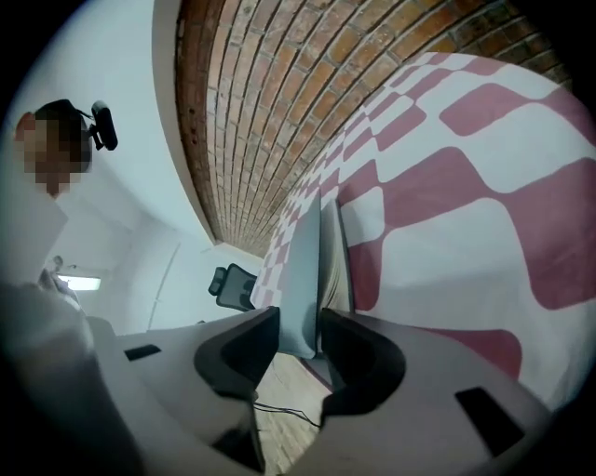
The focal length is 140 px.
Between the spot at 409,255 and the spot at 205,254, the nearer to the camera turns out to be the spot at 409,255.
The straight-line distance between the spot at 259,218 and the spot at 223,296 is 102.9cm.
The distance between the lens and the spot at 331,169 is 32.6cm.
